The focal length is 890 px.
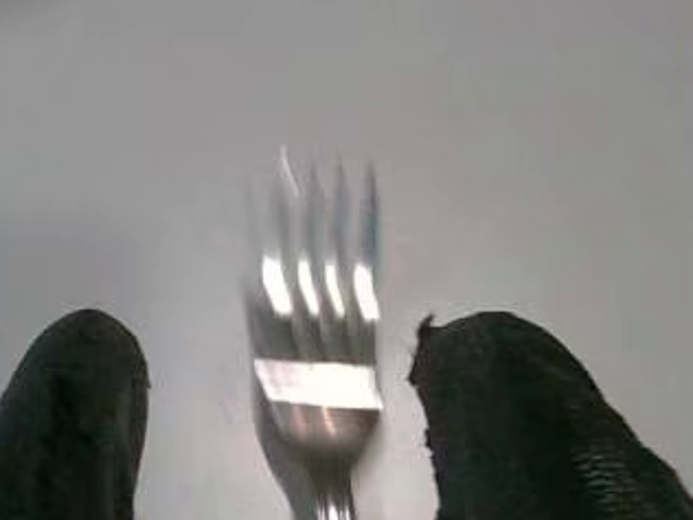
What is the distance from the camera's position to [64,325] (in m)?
0.09

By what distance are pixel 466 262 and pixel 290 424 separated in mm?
59

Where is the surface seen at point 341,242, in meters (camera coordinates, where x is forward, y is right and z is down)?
(0.206, -0.002, -0.004)

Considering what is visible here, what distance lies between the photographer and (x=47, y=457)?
0.07m

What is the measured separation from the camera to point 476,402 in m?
0.09

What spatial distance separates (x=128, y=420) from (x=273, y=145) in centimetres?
14.6

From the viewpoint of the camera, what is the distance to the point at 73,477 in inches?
2.76

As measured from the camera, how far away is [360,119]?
0.769ft

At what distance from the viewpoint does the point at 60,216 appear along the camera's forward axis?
0.20 m

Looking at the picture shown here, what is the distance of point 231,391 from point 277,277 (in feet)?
0.10

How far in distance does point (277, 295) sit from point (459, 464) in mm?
111

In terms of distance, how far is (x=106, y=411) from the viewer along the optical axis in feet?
0.26

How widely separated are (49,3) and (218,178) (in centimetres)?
8.3

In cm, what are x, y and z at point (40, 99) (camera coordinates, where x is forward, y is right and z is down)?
(22.2, -7.8, -4.1)

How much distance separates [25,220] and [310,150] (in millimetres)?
72

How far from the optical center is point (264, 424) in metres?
0.18

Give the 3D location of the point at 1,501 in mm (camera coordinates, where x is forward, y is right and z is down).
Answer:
(65, -26, 18)

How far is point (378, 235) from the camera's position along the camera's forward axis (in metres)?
0.21
